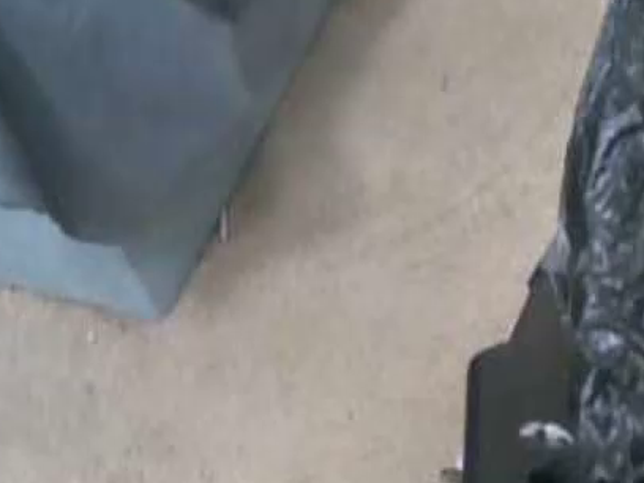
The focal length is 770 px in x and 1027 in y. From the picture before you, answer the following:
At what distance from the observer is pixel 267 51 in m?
0.632

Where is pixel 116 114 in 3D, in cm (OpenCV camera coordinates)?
(-11.1, -5.1, 47.1)

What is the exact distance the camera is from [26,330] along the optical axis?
658 millimetres

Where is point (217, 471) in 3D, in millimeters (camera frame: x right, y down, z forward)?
(-67, 116, 532)

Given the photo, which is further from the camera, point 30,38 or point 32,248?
point 32,248

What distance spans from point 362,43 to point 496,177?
0.627 feet

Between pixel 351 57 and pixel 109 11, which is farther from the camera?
pixel 351 57

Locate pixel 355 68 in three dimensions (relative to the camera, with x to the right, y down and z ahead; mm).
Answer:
(34, -113, 710)

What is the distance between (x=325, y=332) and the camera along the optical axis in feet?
1.852

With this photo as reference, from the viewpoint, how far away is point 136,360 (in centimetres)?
60.6

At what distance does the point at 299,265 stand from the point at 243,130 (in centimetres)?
10.0

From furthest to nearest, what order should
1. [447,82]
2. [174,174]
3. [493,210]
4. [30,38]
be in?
[447,82], [493,210], [174,174], [30,38]

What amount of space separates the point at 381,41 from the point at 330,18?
0.065 meters

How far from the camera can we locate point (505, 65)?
0.655m

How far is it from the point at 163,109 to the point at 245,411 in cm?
16.5

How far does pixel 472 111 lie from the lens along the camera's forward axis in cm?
63.7

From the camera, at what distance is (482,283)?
1.787ft

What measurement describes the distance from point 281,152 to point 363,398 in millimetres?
214

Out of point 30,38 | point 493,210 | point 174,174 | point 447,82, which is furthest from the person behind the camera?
point 447,82

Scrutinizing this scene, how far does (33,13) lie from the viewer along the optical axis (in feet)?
1.423

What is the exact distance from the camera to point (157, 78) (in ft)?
1.539

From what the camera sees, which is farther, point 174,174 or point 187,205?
point 187,205

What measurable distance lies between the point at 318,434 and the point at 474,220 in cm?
16.9
